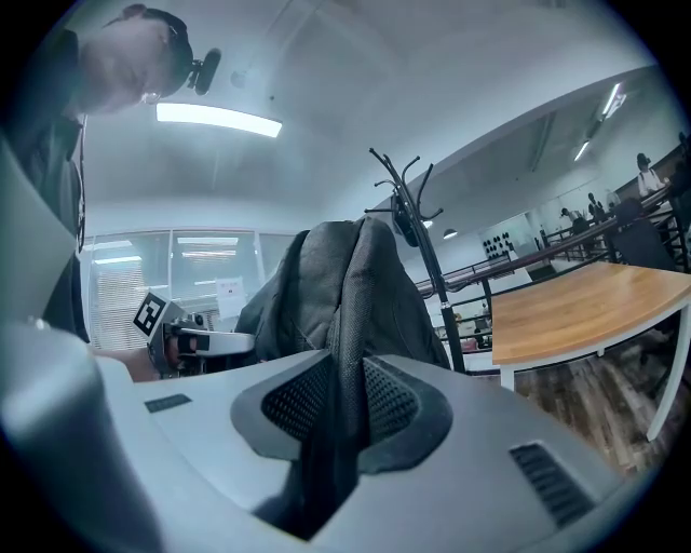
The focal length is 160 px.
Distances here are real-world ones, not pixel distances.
Could you work out the distance between the spot at 462,366 and the spot at 294,227? Answer: 2.68 m.
Could you work out the distance between the spot at 217,260 and the spot at 469,241? Answer: 7.72 m.
Could you work out the distance between the spot at 414,205 and the spot at 198,299? Answer: 2.48 m.
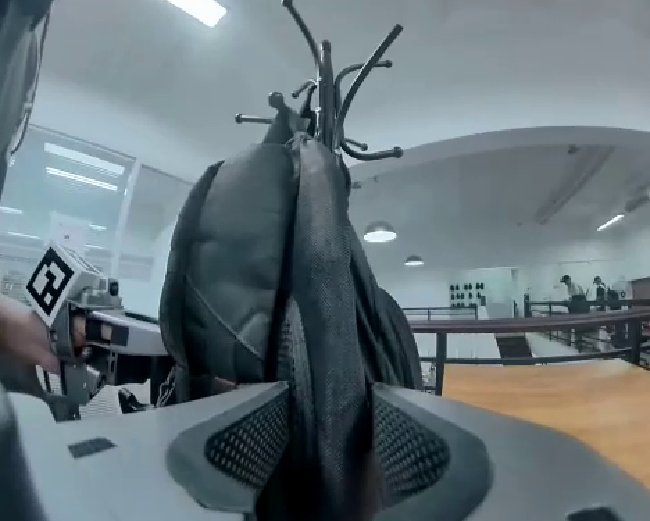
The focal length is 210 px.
Could you work out the distance between the spot at 495,203 and the spot at 465,329? Answer: 4.36 m.
Could you work out the distance between the spot at 438,175 and the spot at 514,216? Answer: 2.39 m.
Could you work out the distance between the spot at 407,209 and the spot at 489,193? Answer: 1.78 m.
